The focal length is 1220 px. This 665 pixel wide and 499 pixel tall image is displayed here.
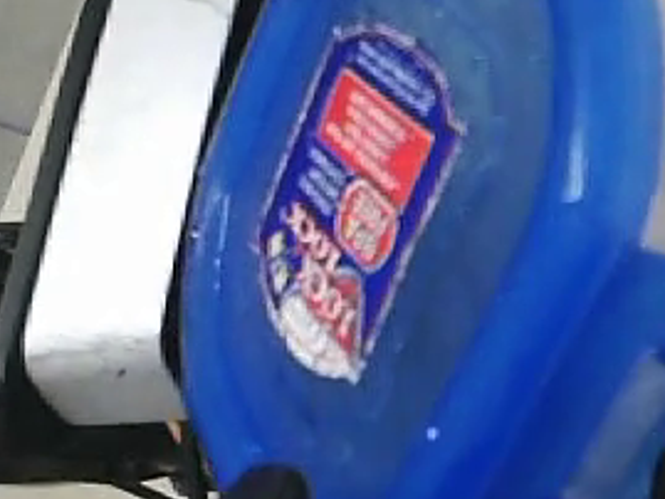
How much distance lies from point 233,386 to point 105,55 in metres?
0.055

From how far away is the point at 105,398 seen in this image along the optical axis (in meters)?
0.171

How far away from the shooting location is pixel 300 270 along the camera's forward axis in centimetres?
14.0

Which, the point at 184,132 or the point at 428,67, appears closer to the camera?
the point at 428,67

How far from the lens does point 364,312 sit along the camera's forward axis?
5.23 inches

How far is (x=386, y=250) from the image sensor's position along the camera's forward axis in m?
0.132

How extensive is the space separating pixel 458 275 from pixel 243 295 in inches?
1.30

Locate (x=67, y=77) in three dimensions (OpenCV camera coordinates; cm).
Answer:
(-3.7, -2.4, 17.5)

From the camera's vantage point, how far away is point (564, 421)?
118 millimetres

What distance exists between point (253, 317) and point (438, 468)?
34 mm

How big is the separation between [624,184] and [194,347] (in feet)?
0.199

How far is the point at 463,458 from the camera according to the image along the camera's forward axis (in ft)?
0.391

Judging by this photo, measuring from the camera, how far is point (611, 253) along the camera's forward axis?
113 millimetres

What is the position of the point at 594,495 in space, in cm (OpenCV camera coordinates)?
(2.6, 2.5, 12.1)

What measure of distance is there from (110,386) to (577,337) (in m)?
0.076

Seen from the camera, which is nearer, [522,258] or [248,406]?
[522,258]

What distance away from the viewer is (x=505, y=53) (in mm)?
123

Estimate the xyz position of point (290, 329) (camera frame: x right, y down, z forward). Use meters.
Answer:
(-0.005, 0.009, 0.141)

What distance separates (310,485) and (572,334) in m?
0.037

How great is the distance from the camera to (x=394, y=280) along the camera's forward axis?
0.130 meters
